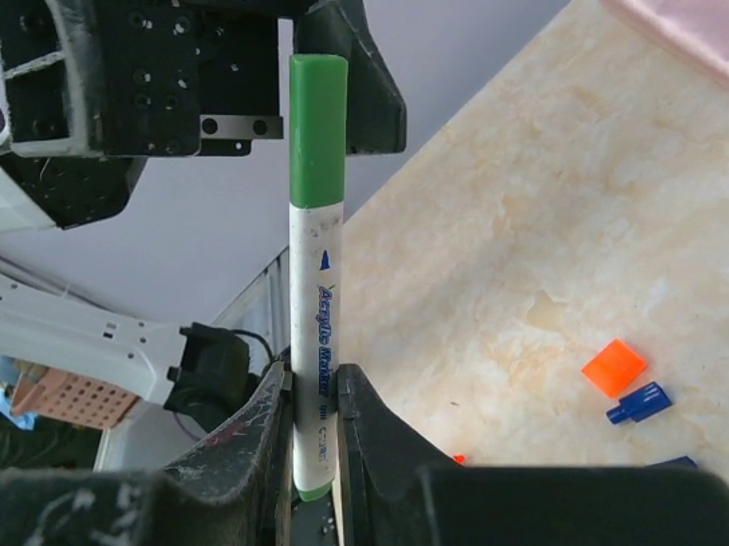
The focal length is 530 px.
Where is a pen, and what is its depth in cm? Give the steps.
Position in the image: (312, 309)
Endpoints: (289, 277), (340, 277)
Apparent size = 340 - 289 = 51 px
Physical size ≈ 1.2 cm
Distance = focal length · physical size / apparent size = 530 · 1.2 / 51 = 12.5 cm
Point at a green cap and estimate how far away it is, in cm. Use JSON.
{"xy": [315, 129], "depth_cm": 10.7}
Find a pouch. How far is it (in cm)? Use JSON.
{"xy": [697, 20], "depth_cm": 39.7}
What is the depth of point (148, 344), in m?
0.473
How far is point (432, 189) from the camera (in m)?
0.588
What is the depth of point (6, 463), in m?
2.493
